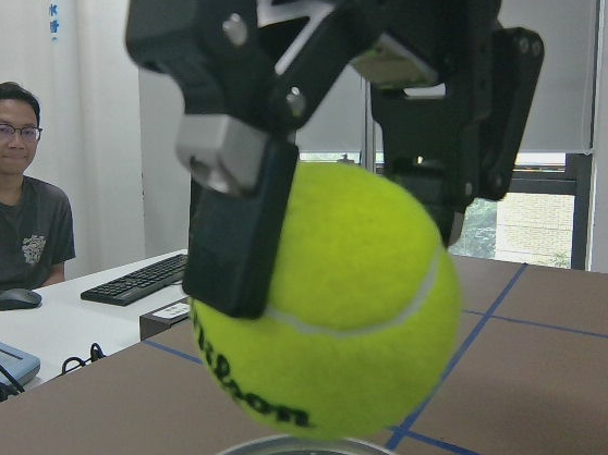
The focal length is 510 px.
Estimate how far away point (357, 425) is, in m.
0.184
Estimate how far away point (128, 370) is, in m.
0.659
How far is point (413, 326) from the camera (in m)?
0.175
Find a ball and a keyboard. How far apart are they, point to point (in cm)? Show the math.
Ball: at (348, 346), depth ≈ 17.1 cm
Keyboard: at (132, 286), depth ≈ 128.9 cm
Gap across the image ≈ 39.7 cm
Depth gap = 128.9 - 17.1 = 111.8 cm
Straight-line distance = sqrt(gap across the image^2 + depth gap^2) = sqrt(39.7^2 + 111.8^2) = 118.6 cm
